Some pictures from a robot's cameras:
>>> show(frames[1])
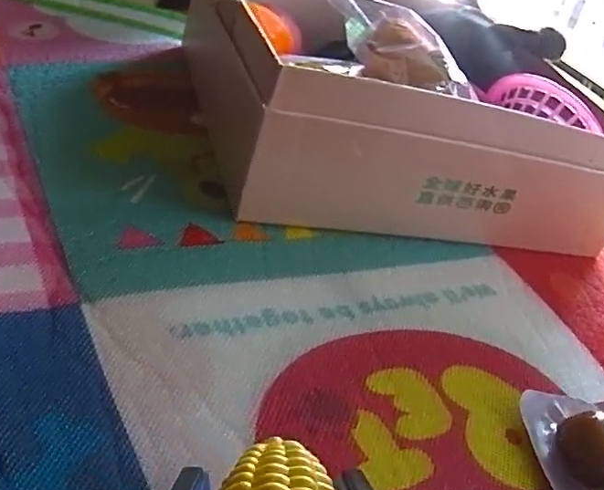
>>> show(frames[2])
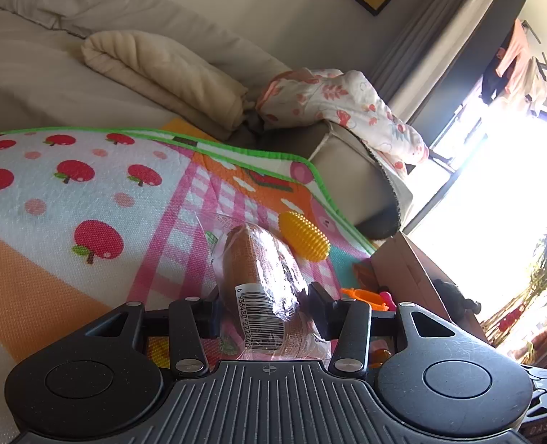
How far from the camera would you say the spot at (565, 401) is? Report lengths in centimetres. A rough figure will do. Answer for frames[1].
24cm
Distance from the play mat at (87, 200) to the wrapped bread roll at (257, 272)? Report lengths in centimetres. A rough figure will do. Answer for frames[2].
12cm
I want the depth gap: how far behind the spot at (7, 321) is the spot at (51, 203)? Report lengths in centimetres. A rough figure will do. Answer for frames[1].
6cm
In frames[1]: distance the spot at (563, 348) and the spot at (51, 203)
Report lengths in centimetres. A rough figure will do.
22cm
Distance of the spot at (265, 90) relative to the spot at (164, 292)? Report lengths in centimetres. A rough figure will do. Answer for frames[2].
51cm
